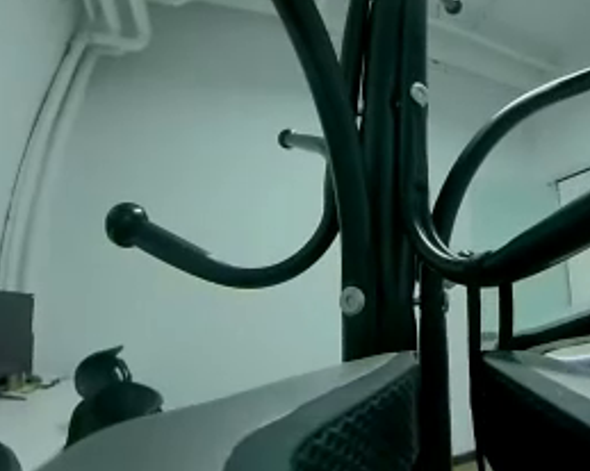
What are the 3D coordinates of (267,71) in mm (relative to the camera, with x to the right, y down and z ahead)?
(-268, -1215, 2552)

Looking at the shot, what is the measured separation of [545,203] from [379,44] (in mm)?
3407

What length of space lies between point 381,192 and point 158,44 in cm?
289.9

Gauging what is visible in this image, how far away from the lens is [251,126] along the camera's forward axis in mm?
2483

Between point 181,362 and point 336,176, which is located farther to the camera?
point 181,362

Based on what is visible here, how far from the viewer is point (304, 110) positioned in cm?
254.8

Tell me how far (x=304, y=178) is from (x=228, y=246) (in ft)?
2.225

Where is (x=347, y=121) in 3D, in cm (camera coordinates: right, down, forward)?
(2.0, -4.8, 14.1)

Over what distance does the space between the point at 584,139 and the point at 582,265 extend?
1172 mm

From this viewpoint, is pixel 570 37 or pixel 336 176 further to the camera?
pixel 570 37

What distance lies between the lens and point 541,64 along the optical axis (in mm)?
2434

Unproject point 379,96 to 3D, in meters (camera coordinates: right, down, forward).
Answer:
(0.040, -0.071, 0.165)

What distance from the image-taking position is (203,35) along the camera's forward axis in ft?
8.306

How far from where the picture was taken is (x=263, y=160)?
8.078 feet

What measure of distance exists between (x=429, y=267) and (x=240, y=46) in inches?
112.79

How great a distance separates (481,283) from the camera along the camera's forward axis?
4.10 inches

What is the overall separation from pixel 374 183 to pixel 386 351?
76 mm

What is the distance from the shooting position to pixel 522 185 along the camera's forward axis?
2.684 meters

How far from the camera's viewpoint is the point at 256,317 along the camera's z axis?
231.4 cm

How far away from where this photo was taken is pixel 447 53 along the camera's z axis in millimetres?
2608
